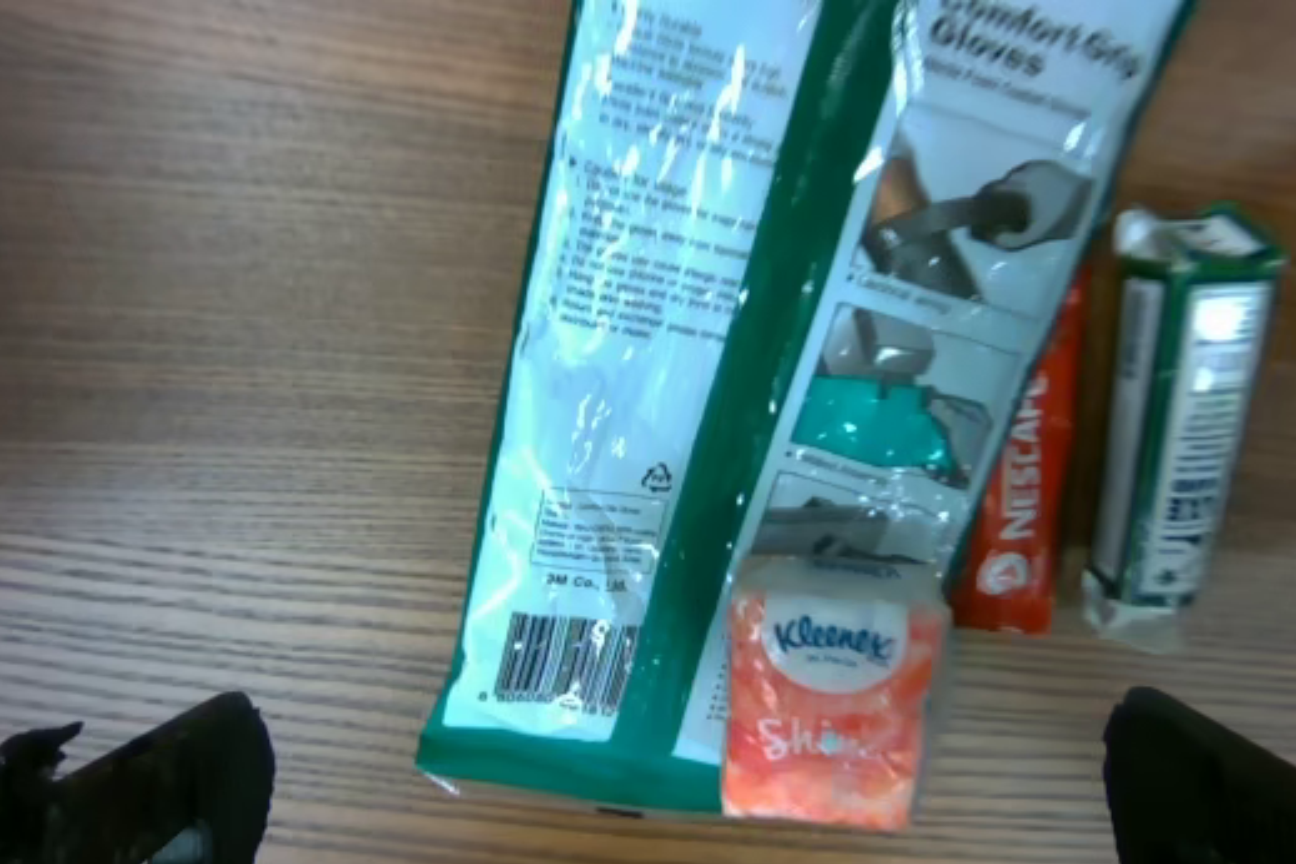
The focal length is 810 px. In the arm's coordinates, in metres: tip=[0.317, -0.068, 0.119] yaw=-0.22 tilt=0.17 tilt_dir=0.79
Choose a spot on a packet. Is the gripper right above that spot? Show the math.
Packet: at (760, 395)
Going straight down, the gripper lands at: (648, 439)
Gap right in the picture ≈ 0.028 m
Gap up in the picture ≈ 0.011 m
Picture right, in the arm's axes = (cos(yaw), sin(yaw)) = (cos(-0.22), sin(-0.22)) = (0.976, -0.218)
Picture up, in the arm's axes = (-sin(yaw), cos(yaw)) = (0.218, 0.976)
Move = gap right · picture right + gap up · picture up = 0.028 · (0.976, -0.218) + 0.011 · (0.218, 0.976) = (0.030, 0.005) m
Target = tip + move = (0.317, -0.068) + (0.030, 0.005) = (0.347, -0.063) m
Length of the move = √(0.030² + 0.005²) = 0.030 m
Lined up (within 0.02 m)? 0.030 ≥ 0.02, so no
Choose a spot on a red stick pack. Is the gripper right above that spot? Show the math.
Red stick pack: at (1005, 585)
Going straight down, the gripper lands at: (648, 439)
Gap right in the picture ≈ 0.102 m
Gap up in the picture ≈ -0.045 m
Picture right, in the arm's axes = (cos(yaw), sin(yaw)) = (cos(-0.22), sin(-0.22)) = (0.976, -0.218)
Picture up, in the arm's axes = (-sin(yaw), cos(yaw)) = (0.218, 0.976)
Move = gap right · picture right + gap up · picture up = 0.102 · (0.976, -0.218) + (-0.045) · (0.218, 0.976) = (0.090, -0.066) m
Target = tip + move = (0.317, -0.068) + (0.090, -0.066) = (0.407, -0.134) m
Length of the move = √(0.090² + (-0.066)²) = 0.112 m
Lined up (within 0.02 m)? 0.112 ≥ 0.02, so no
